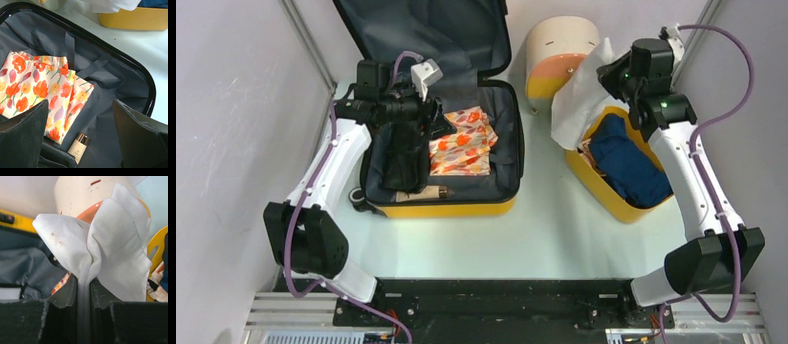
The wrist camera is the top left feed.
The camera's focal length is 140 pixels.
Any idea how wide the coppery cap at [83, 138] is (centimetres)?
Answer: Approx. 2.2 cm.
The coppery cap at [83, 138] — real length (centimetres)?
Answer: Approx. 3.4 cm.
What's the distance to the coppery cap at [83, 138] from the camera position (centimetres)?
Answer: Approx. 34.6 cm.
